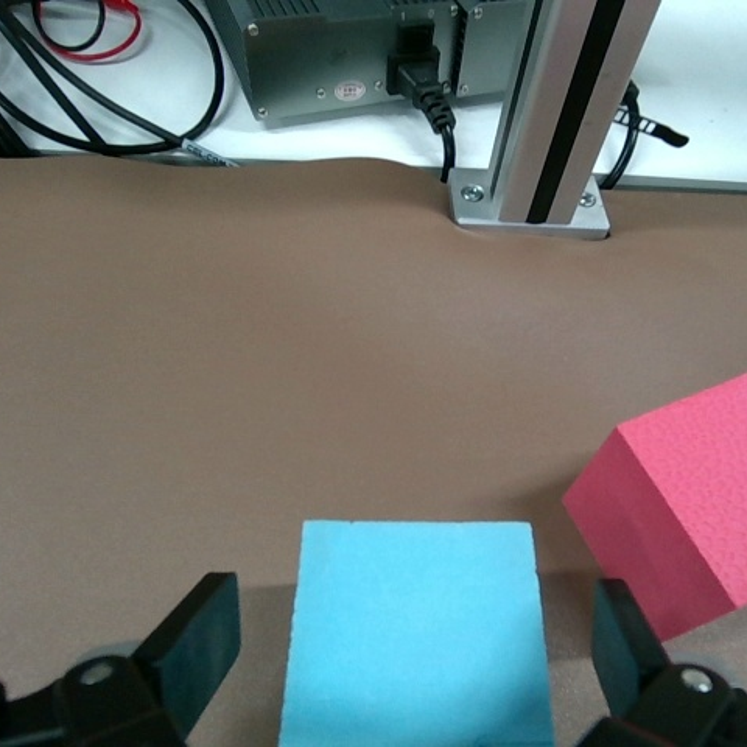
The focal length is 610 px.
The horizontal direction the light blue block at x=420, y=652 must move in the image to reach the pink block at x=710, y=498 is right.
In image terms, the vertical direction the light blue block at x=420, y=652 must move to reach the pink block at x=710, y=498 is up.
